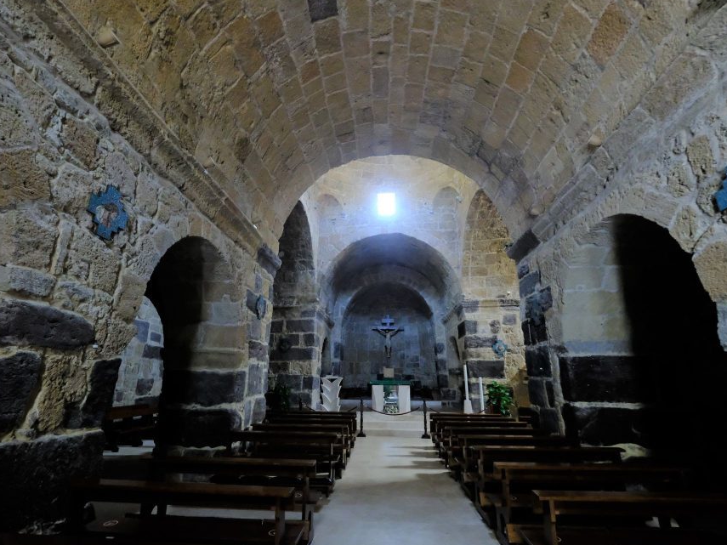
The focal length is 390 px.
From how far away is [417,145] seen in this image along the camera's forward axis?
5062mm

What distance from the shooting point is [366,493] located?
12.3ft

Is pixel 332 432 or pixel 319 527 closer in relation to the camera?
pixel 319 527

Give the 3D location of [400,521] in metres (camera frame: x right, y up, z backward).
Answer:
(0.28, -1.94, -3.06)

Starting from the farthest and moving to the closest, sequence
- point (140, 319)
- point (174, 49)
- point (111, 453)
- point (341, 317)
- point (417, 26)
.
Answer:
point (341, 317)
point (140, 319)
point (111, 453)
point (417, 26)
point (174, 49)

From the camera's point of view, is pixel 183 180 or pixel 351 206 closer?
pixel 183 180

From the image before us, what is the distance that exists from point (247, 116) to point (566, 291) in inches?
132

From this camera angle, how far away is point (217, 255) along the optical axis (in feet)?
11.9

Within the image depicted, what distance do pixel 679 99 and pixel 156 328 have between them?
27.6 feet

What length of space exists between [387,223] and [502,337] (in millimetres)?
3884

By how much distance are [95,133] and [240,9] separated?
54.6 inches

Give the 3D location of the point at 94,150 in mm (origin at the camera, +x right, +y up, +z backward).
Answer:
(-1444, 657, -2064)

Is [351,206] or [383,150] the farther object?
[351,206]

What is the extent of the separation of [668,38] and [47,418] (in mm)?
3818

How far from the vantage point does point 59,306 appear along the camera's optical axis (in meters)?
1.81

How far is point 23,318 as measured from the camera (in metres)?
1.62

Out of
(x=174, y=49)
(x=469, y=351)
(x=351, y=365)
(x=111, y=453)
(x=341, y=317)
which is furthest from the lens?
(x=351, y=365)

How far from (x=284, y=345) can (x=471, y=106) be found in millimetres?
6616

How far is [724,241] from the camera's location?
2055 mm

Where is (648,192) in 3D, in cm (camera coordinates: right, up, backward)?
(187, 53, -261)

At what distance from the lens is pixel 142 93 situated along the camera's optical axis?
2360mm

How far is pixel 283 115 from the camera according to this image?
384 centimetres

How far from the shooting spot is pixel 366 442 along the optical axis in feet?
21.4
